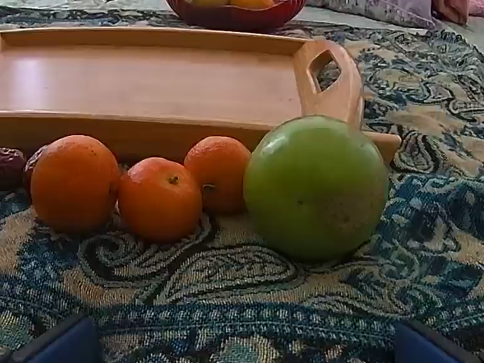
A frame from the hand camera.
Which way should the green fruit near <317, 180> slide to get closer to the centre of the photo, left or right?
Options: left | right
left
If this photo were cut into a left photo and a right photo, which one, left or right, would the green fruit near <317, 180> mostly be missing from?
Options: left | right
left
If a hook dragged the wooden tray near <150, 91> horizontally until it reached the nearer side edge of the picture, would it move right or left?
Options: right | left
left
